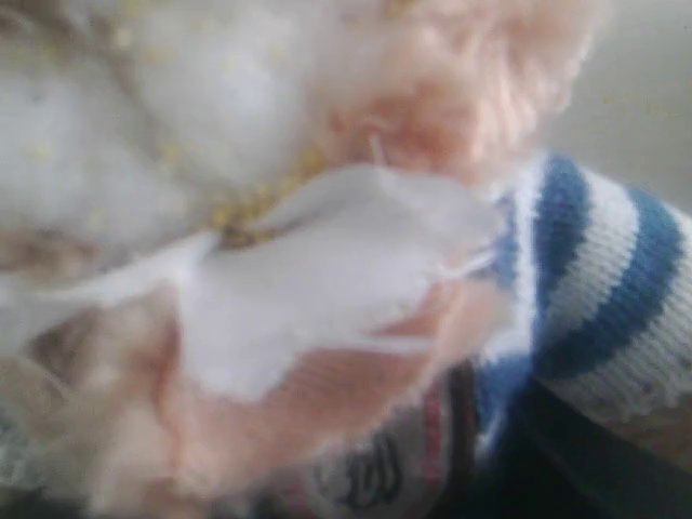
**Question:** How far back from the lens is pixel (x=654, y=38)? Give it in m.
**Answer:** 0.16

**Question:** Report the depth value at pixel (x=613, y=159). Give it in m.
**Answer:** 0.16

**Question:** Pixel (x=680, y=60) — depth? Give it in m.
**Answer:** 0.16

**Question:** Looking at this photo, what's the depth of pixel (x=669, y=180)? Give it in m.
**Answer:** 0.17

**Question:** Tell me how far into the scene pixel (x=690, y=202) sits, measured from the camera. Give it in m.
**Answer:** 0.17

